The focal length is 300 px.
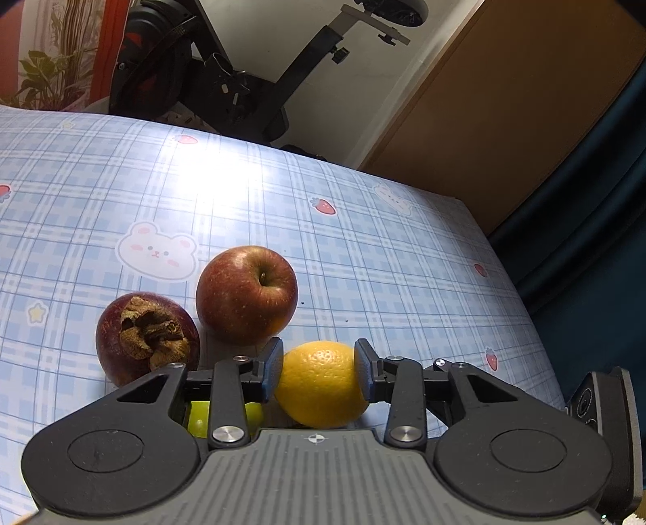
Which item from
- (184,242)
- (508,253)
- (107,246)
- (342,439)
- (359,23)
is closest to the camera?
(342,439)

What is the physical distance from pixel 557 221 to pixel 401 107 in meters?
0.391

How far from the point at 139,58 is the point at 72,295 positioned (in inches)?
39.78

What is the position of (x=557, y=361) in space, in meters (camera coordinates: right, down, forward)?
(0.430, 0.155, 0.394)

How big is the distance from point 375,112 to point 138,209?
1.042 meters

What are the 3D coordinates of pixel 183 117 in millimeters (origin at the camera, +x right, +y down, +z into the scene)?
(-512, -607, 978)

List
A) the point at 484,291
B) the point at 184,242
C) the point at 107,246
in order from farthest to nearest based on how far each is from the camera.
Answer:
the point at 484,291
the point at 184,242
the point at 107,246

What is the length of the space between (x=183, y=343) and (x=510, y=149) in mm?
604

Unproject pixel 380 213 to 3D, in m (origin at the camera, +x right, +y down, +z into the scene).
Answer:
(0.083, -0.078, 0.377)

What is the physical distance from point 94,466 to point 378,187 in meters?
0.442

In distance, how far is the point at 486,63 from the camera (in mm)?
356

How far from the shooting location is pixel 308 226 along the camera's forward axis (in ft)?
0.986

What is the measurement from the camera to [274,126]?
2.882 feet

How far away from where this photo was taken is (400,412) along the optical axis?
0.070 metres

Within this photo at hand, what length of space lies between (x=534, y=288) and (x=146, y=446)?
0.669 meters

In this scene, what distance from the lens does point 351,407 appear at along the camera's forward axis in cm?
14.3

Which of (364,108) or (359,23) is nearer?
(359,23)

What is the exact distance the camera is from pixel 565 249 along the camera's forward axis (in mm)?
443

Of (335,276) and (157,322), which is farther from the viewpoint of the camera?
(335,276)

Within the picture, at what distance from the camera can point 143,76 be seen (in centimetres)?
74.1

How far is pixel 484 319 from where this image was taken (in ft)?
1.151

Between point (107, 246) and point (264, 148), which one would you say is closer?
point (107, 246)

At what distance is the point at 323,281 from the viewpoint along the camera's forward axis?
0.876 feet
